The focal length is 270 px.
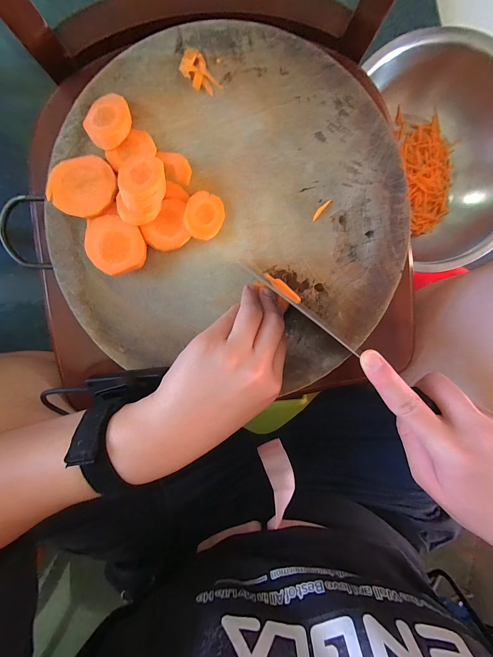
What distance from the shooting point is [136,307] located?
27.0cm

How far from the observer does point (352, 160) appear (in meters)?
0.258

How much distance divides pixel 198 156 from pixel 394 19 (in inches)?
33.54

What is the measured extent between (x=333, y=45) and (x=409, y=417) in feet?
1.211

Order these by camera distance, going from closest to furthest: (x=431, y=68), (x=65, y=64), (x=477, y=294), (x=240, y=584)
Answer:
(x=240, y=584) < (x=65, y=64) < (x=477, y=294) < (x=431, y=68)

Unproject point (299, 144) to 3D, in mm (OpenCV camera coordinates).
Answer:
(49, -172, 255)

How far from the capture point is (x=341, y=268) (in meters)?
0.273

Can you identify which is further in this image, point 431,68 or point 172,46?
point 431,68

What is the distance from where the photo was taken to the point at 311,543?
0.928 ft

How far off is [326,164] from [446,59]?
33.9 centimetres

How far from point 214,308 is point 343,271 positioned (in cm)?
13.5

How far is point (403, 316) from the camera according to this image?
1.080ft

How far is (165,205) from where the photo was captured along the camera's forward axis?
0.817 feet

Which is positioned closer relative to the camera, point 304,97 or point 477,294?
point 304,97

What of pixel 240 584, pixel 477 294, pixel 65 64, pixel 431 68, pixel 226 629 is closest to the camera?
pixel 226 629

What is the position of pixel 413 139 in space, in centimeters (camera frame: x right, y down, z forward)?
(32.0, -36.0, 52.2)

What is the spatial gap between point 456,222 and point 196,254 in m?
0.542

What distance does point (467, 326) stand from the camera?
318 millimetres

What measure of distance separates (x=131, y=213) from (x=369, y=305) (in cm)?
24.2

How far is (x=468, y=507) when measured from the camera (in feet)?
0.622

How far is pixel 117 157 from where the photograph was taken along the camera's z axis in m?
0.244

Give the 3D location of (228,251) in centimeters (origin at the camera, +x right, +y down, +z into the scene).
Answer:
(-1.7, -7.6, 26.8)

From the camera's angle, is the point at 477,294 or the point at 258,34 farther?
the point at 477,294
